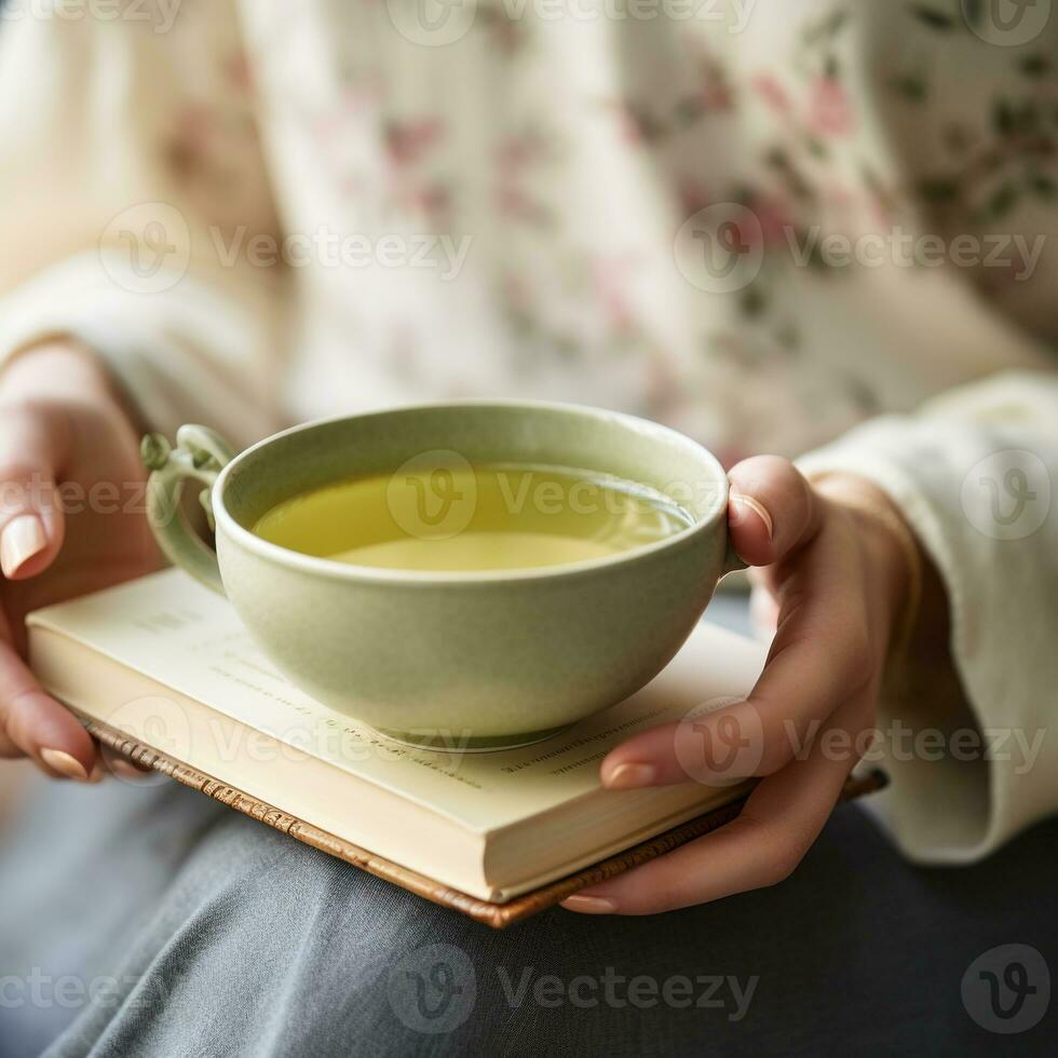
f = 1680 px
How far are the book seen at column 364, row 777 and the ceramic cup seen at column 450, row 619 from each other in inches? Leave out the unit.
2

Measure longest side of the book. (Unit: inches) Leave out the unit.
7

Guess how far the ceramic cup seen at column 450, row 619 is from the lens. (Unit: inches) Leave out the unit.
13

